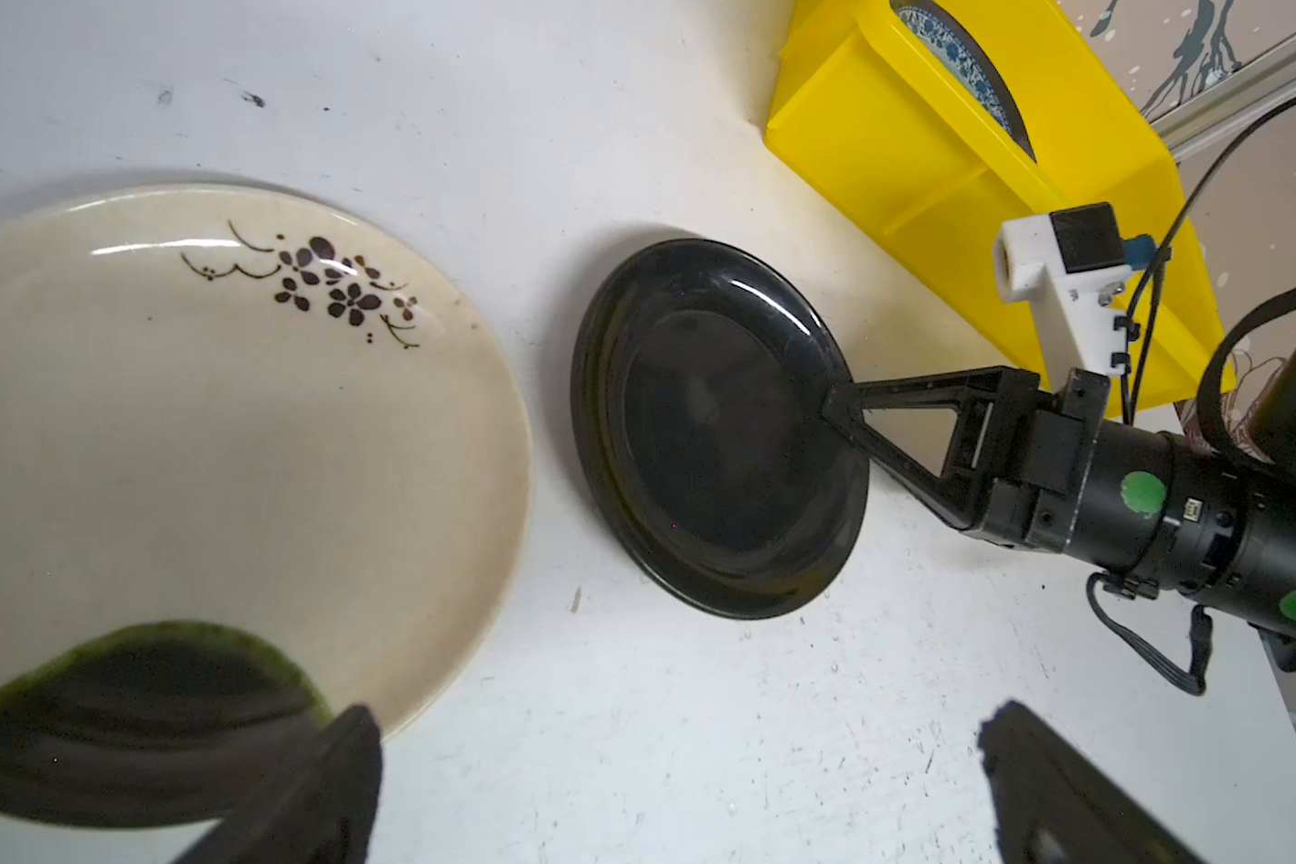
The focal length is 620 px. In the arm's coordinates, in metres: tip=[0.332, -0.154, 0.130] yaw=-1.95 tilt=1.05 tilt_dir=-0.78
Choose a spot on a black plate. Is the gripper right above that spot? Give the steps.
Black plate: at (729, 487)
Going straight down, the gripper lands at: (447, 726)
Offset right in the picture ~ 0.103 m
Offset up in the picture ~ 0.083 m
Picture right, in the arm's axes = (cos(yaw), sin(yaw)) = (cos(-1.95), sin(-1.95)) = (-0.370, -0.929)
Picture up, in the arm's axes = (-sin(yaw), cos(yaw)) = (0.929, -0.370)
Move = offset right * picture right + offset up * picture up = 0.103 * (-0.370, -0.929) + 0.083 * (0.929, -0.370) = (0.039, -0.126) m
Goal = tip + move = (0.332, -0.154) + (0.039, -0.126) = (0.371, -0.280) m
Length of the move = sqrt(0.039**2 + (-0.126)**2) = 0.132 m
Lined up (within 0.02 m)? 0.132 >= 0.02, so no
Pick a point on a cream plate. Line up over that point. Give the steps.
Cream plate: at (182, 407)
Going straight down, the gripper lands at: (447, 726)
Offset right in the picture ~ -0.084 m
Offset up in the picture ~ 0.073 m
Picture right, in the arm's axes = (cos(yaw), sin(yaw)) = (cos(-1.95), sin(-1.95)) = (-0.370, -0.929)
Picture up, in the arm's axes = (-sin(yaw), cos(yaw)) = (0.929, -0.370)
Move = offset right * picture right + offset up * picture up = -0.084 * (-0.370, -0.929) + 0.073 * (0.929, -0.370) = (0.099, 0.051) m
Goal = tip + move = (0.332, -0.154) + (0.099, 0.051) = (0.431, -0.103) m
Length of the move = sqrt(0.099**2 + 0.051**2) = 0.111 m
Lined up before the move (within 0.02 m)? 0.111 >= 0.02, so no
